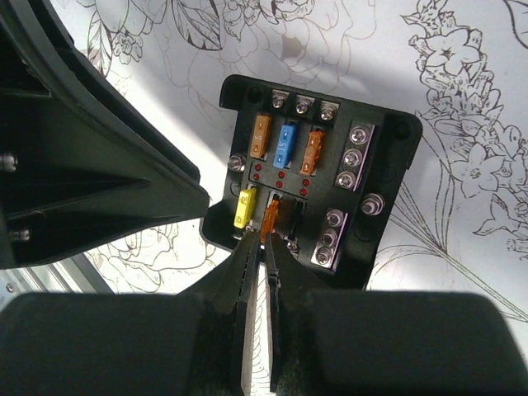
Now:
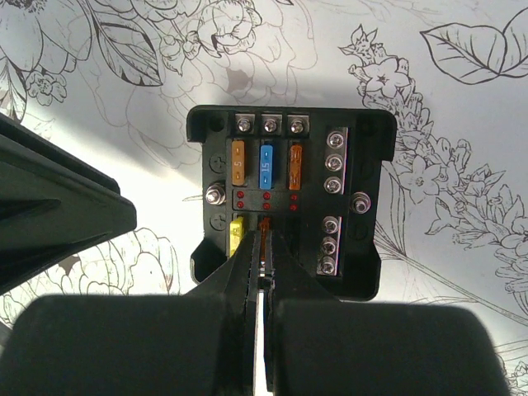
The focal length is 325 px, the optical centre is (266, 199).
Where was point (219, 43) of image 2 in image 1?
[277, 9]
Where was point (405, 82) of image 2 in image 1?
[474, 57]
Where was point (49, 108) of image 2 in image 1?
[128, 66]
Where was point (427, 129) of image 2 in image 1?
[494, 115]
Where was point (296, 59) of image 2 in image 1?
[353, 28]
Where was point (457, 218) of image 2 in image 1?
[516, 221]
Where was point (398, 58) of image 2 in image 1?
[470, 30]
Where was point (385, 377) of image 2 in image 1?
on the gripper
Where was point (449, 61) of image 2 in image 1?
out of view
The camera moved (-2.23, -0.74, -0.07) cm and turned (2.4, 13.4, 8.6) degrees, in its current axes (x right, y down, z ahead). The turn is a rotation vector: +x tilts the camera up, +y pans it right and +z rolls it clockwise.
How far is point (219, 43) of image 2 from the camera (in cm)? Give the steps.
In image 1: (277, 9)
Lens distortion: small
Without the rotation = (277, 9) rotated by (-2.4, -13.4, -8.6) degrees = (173, 28)
Shift in x = 173 - 219 = -46 px
Pixels from centre = 173 - 266 = -93 px
Depth = (focal length * move right - pixels from centre * move ahead) / shift = (325 * (-2.23) - (-93) * (-0.07)) / (-46) = (-724.75 - 6.51) / (-46) = -731.26 / (-46) = 15.9 cm
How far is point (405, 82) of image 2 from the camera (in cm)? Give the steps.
In image 1: (474, 57)
Lens distortion: small
Without the rotation = (474, 57) rotated by (-2.4, -13.4, -8.6) degrees = (358, 66)
Shift in x = 358 - 405 = -47 px
Pixels from centre = 358 - 266 = 92 px
Depth = (focal length * move right - pixels from centre * move ahead) / shift = (325 * (-2.23) - 92 * (-0.07)) / (-47) = (-724.75 - (-6.44)) / (-47) = -718.31 / (-47) = 15.3 cm
